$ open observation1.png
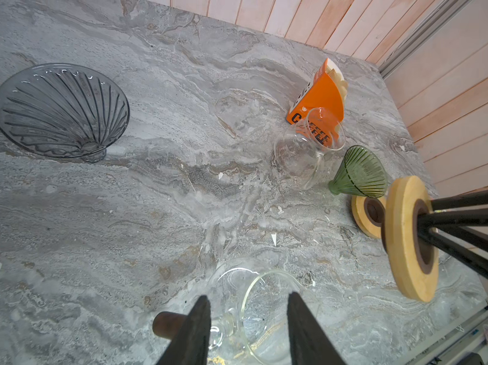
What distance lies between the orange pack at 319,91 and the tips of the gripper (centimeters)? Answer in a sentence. The gap from the gripper tips to the orange pack at 319,91 is around 37.6 centimeters.
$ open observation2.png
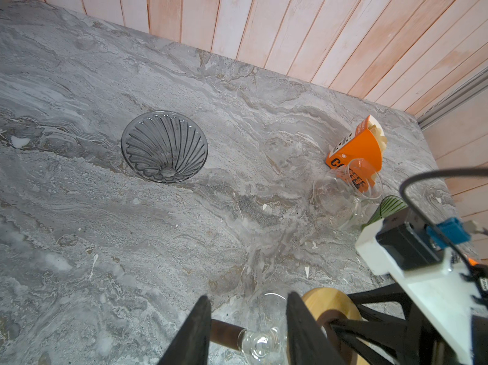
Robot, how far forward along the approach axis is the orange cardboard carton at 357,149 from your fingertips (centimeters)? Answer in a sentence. The axial distance from the jaws to the orange cardboard carton at 357,149 is 35.1 centimeters.
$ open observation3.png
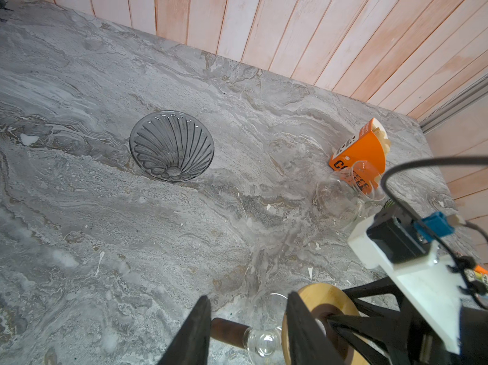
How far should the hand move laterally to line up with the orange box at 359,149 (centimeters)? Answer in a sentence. Seen from the wrist camera, the orange box at 359,149 is offset from the fingertips by 23.7 centimeters right.
